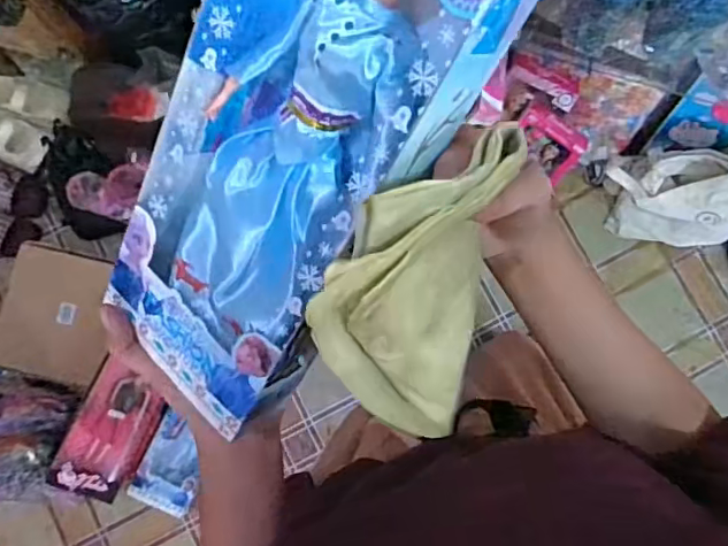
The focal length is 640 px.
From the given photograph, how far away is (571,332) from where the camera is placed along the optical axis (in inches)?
15.88

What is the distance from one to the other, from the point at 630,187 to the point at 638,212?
0.243ft

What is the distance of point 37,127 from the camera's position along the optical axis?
1.51 m

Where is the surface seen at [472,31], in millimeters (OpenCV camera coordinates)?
(40, -89, 234)

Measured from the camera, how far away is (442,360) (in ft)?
1.17

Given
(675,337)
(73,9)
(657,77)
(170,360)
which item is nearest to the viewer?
(170,360)

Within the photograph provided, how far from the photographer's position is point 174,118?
336 mm

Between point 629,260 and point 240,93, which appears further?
point 629,260

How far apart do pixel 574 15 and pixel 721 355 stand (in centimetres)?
87.5

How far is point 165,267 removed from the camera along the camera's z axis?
0.38 meters

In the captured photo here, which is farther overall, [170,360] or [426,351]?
[170,360]

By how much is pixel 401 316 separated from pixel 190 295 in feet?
0.42

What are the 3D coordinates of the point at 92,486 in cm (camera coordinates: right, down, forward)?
(-53.8, 42.7, 134.3)

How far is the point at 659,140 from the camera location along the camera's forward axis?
1.29 metres

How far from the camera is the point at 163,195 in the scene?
36.1 cm

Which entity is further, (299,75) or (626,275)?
(626,275)

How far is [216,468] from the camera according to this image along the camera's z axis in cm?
41.9

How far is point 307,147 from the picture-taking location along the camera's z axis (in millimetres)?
310

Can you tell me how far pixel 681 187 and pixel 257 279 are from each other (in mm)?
1140

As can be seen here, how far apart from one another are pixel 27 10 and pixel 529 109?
3.117ft

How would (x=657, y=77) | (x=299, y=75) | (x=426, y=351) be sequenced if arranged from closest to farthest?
1. (x=299, y=75)
2. (x=426, y=351)
3. (x=657, y=77)

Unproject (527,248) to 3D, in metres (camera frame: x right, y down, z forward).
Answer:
(0.100, -0.015, 0.384)

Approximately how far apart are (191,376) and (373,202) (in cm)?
18.8
